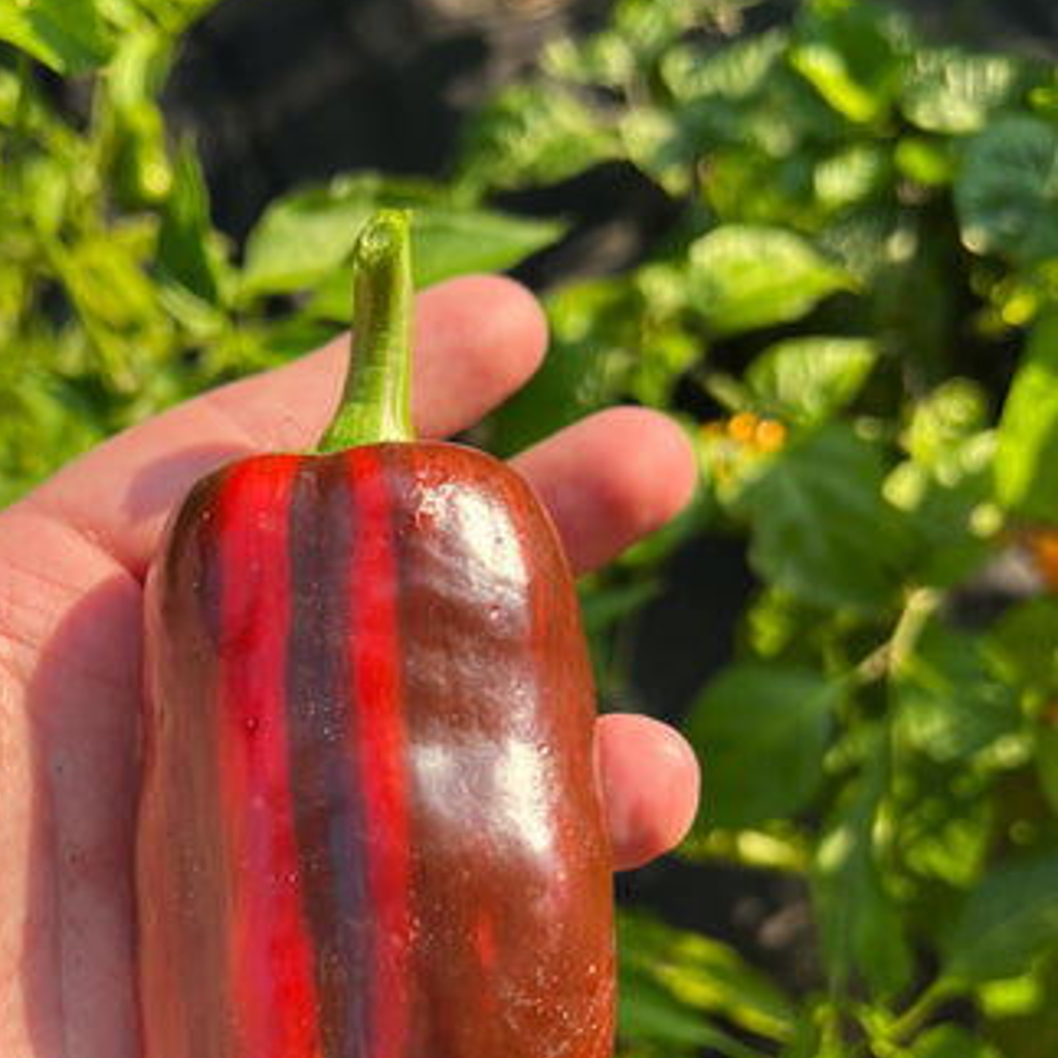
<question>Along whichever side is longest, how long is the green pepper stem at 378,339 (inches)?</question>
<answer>1.4 in</answer>
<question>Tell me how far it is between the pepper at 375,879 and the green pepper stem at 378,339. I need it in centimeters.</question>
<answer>8.4 cm</answer>
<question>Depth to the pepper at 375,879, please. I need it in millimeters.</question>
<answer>360 mm</answer>
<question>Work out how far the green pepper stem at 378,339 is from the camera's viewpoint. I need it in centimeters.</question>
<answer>39.0 cm</answer>
